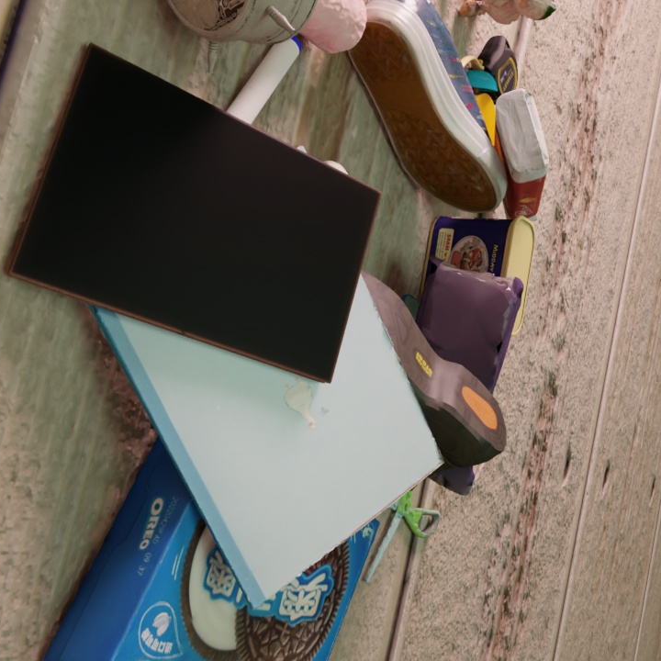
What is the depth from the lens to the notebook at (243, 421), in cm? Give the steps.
Edge pixels: (98, 307), (259, 605)
Real size parallel to the image plane ≈ 22.4 cm
Apparent size = √((259 − 98)² + (605 − 307)²) = 339 px
Focal length ≈ 840 px
Distance = focal length × real size / apparent size = 840 × 22.4 / 339 = 55.5 cm
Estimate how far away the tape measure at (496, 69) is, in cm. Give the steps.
Edge pixels: (495, 36), (495, 99)
Real size parallel to the image plane ≈ 6.7 cm
Apparent size = 99 − 36 = 63 px
Distance = focal length × real size / apparent size = 840 × 6.7 / 63 = 89.3 cm
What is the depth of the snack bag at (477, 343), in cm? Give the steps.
Edge pixels: (486, 272), (431, 478)
Real size parallel to the image plane ≈ 19.4 cm
Apparent size = √((486 − 431)² + (478 − 272)²) = 213 px
Distance = focal length × real size / apparent size = 840 × 19.4 / 213 = 76.5 cm
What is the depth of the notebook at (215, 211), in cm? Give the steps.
Edge pixels: (45, 160), (361, 270)
Real size parallel to the image plane ≈ 20.7 cm
Apparent size = √((361 − 45)² + (270 − 160)²) = 335 px
Distance = focal length × real size / apparent size = 840 × 20.7 / 335 = 51.9 cm
